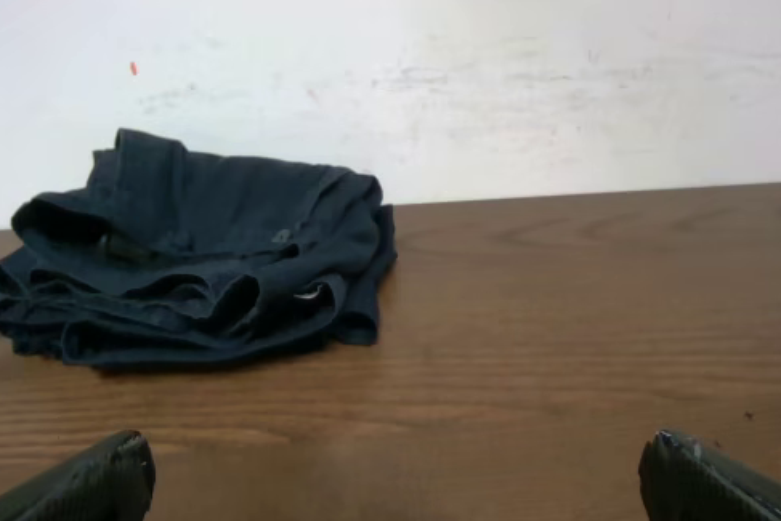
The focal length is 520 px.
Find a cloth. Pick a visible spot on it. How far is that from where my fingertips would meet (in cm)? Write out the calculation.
Where the fingertips would meet: at (394, 459), depth ≈ 9.5 cm
Cloth: at (101, 290), depth ≈ 35.3 cm
Forward = object depth - fingertip depth = 35.3 - 9.5 = 25.8 cm
Right of the fingertips ≈ -20.3 cm
Down from the fingertips ≈ -2.3 cm
Total distance = √(forward² + right² + down²) = √(25.8² + (-20.3)² + (-2.3)²) = 32.9 cm
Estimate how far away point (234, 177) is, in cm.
47.6
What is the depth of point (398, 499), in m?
0.28
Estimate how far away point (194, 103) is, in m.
0.55
